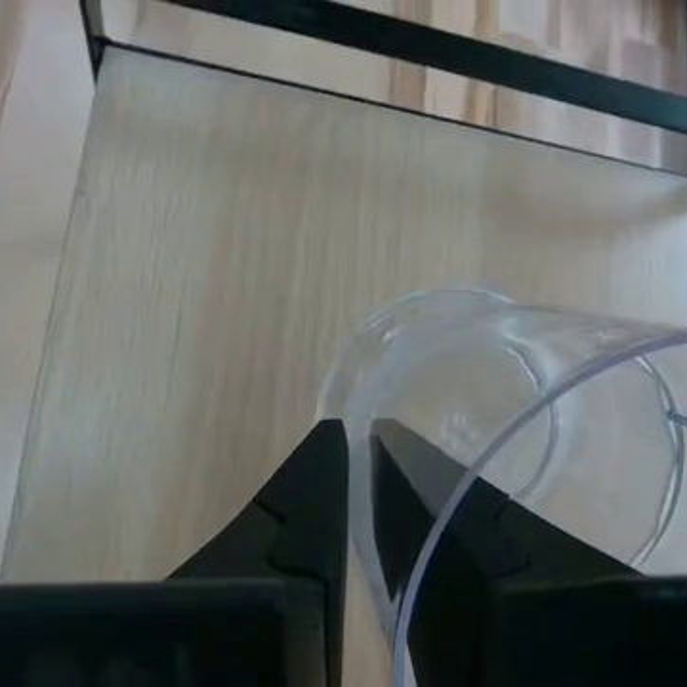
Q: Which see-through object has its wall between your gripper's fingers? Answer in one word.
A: Cup
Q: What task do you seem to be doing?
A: Picking up or placing a clear cup on a wooden surface.
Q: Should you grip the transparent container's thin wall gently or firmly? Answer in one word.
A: Gently
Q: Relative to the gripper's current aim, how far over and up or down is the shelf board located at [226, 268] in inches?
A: 1.4 inches to the left, then 0.6 inches up.
